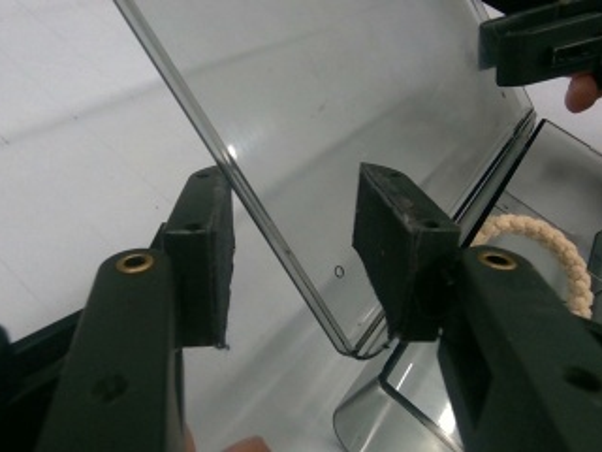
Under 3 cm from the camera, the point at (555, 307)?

no

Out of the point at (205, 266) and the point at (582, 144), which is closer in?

the point at (205, 266)

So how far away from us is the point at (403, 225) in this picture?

approximately 7.8 cm

